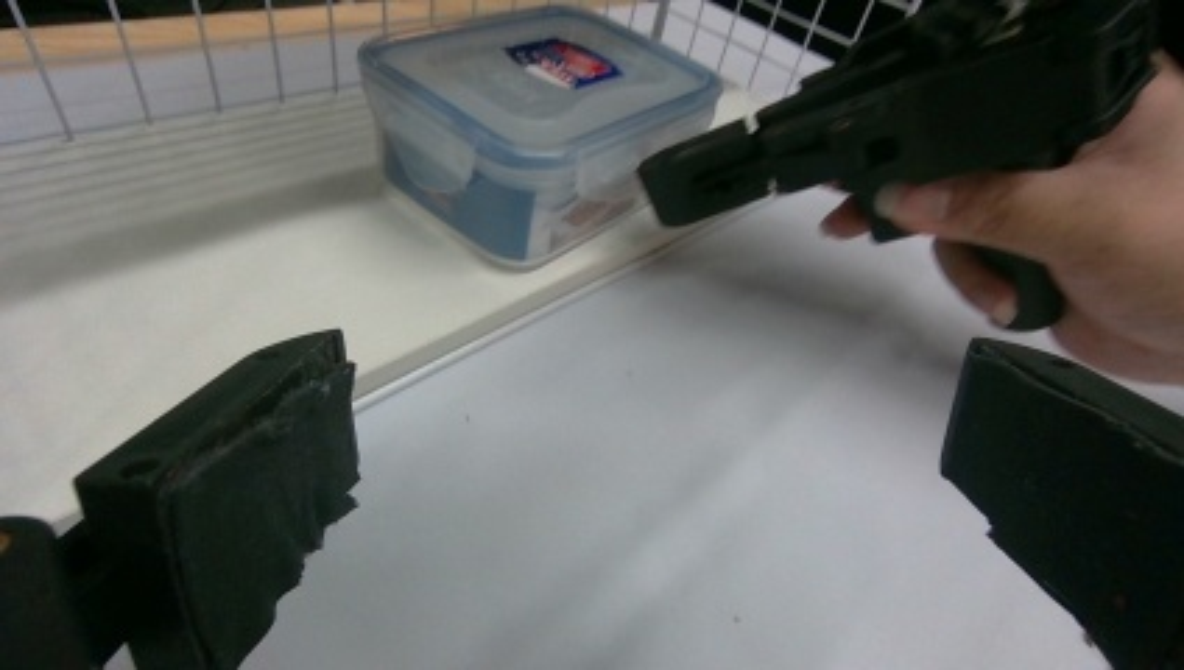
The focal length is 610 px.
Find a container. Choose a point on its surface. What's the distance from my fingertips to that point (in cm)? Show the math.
Where the fingertips would meet: at (643, 375), depth: about 11.4 cm
Container: at (540, 127), depth: about 19.6 cm
Forward = object depth - fingertip depth = 19.6 - 11.4 = 8.2 cm
Right of the fingertips: about -2.6 cm
Down from the fingertips: about -7.5 cm
Straight-line distance = sqrt(forward^2 + right^2 + down^2) = sqrt(8.2^2 + (-2.6)^2 + (-7.5)^2) = 11.4 cm
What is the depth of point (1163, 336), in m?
0.183
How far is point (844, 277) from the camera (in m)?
0.283
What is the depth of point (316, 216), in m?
0.218
